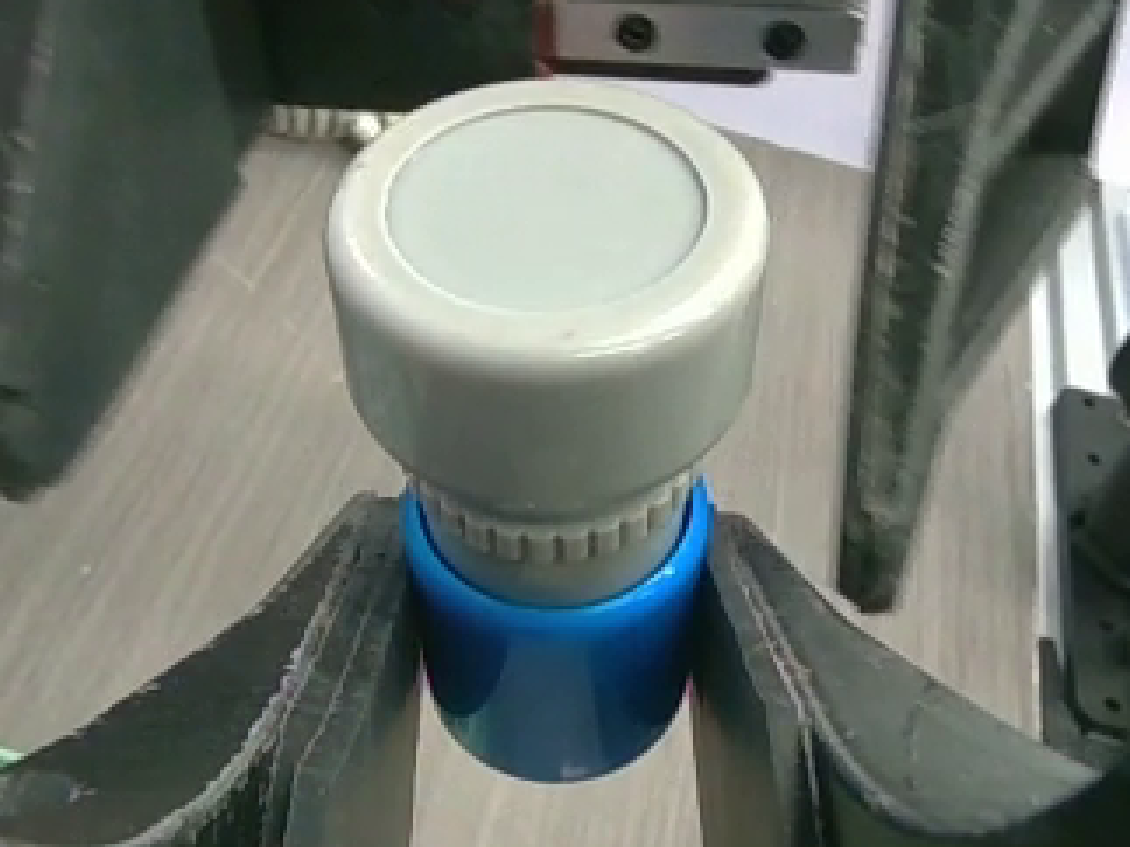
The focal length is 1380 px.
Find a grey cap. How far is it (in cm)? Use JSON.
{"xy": [547, 246], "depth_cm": 9.6}
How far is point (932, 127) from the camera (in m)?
0.12
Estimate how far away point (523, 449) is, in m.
0.10
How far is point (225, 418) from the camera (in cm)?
57.7
